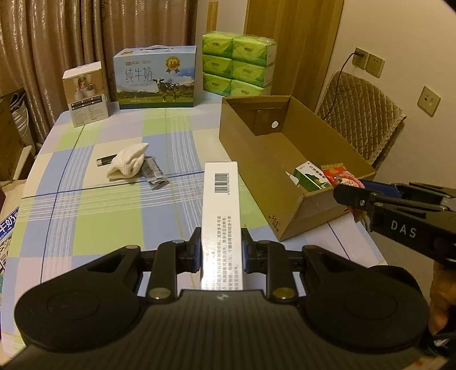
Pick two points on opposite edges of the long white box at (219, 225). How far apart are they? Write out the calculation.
Actual size ~ 2.5 cm
Opposite edges: (201, 225), (240, 225)
Size in the image = 240 - 201 = 39 px
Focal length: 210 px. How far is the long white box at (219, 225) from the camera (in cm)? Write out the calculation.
Depth = focal length * actual size / size in the image = 210 * 2.5 / 39 = 13.5 cm
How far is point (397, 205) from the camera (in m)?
0.11
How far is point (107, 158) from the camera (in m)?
0.49
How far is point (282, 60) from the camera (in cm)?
81.6
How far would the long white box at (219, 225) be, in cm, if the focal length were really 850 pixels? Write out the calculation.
Depth = focal length * actual size / size in the image = 850 * 2.5 / 39 = 54.5 cm
